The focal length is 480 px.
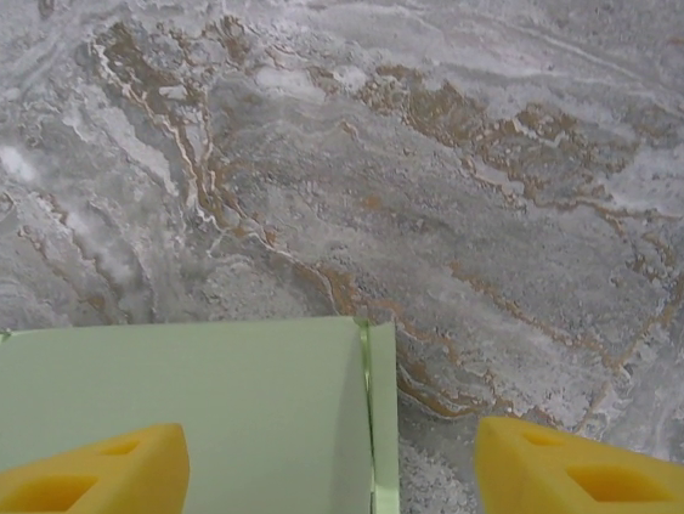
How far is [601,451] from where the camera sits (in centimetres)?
7.5

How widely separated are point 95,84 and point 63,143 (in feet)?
0.123

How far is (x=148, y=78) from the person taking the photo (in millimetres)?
252

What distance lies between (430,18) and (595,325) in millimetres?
159

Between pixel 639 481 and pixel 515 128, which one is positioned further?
pixel 515 128

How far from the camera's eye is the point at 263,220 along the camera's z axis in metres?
0.222

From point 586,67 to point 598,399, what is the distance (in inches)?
5.61

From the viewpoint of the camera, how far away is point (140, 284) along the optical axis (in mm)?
225

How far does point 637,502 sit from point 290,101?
21.2cm

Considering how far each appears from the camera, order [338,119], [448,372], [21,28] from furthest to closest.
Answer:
[21,28]
[338,119]
[448,372]

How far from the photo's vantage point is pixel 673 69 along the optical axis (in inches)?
8.16

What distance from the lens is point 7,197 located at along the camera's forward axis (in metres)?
0.250

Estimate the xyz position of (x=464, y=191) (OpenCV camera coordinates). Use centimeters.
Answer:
(5.4, -2.9, 21.0)

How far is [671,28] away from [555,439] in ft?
0.702

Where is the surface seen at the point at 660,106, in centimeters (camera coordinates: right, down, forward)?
(13.5, -6.4, 20.5)

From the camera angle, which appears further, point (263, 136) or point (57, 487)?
point (263, 136)

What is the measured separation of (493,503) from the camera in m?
0.086

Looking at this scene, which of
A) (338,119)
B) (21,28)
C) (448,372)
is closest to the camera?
(448,372)

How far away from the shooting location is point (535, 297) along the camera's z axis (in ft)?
0.640

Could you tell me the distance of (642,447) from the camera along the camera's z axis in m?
0.177

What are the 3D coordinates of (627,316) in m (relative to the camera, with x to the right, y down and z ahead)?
(0.112, 0.023, 0.188)

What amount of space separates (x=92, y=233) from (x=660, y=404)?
0.854 ft
